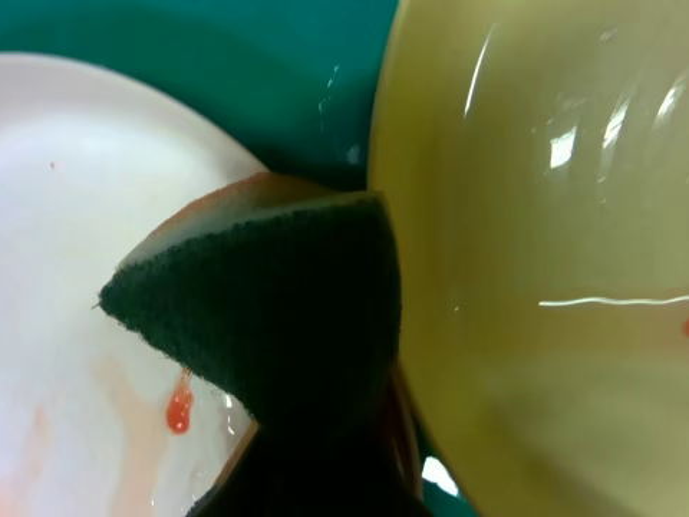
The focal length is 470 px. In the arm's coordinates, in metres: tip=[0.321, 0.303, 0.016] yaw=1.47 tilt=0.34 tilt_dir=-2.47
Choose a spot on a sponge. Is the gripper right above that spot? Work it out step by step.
Sponge: at (256, 289)
Going straight down, the gripper lands at: (329, 392)
Offset right in the picture ≈ -0.004 m
Offset up in the picture ≈ 0.034 m
Picture right, in the arm's axes = (cos(yaw), sin(yaw)) = (cos(1.47), sin(1.47)) = (0.101, 0.995)
Picture up, in the arm's axes = (-sin(yaw), cos(yaw)) = (-0.995, 0.101)
Move = offset right · picture right + offset up · picture up = -0.004 · (0.101, 0.995) + 0.034 · (-0.995, 0.101) = (-0.034, -0.001) m
Goal = tip + move = (0.321, 0.303) + (-0.034, -0.001) = (0.287, 0.302) m
Distance to move = √((-0.034)² + (-0.001)²) = 0.034 m
Lined up (within 0.02 m)? 0.034 ≥ 0.02, so no
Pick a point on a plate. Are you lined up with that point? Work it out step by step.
Plate: at (33, 158)
Going straight down, the gripper lands at: (329, 392)
Offset right in the picture ≈ -0.082 m
Offset up in the picture ≈ 0.053 m
Picture right, in the arm's axes = (cos(yaw), sin(yaw)) = (cos(1.47), sin(1.47)) = (0.101, 0.995)
Picture up, in the arm's axes = (-sin(yaw), cos(yaw)) = (-0.995, 0.101)
Move = offset right · picture right + offset up · picture up = -0.082 · (0.101, 0.995) + 0.053 · (-0.995, 0.101) = (-0.061, -0.076) m
Goal = tip + move = (0.321, 0.303) + (-0.061, -0.076) = (0.260, 0.227) m
Distance to move = √((-0.061)² + (-0.076)²) = 0.097 m
Lined up (within 0.02 m)? 0.097 ≥ 0.02, so no
